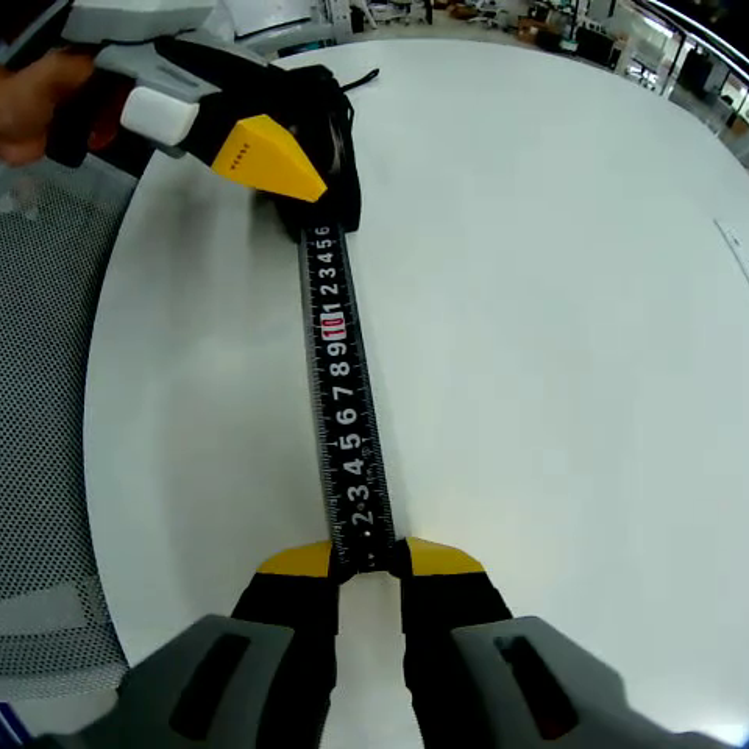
Estimate the black plastic tape measure located at (353, 475)'s real width, not how big it looks in the image. Reply in plain English. 0.023 m or so.
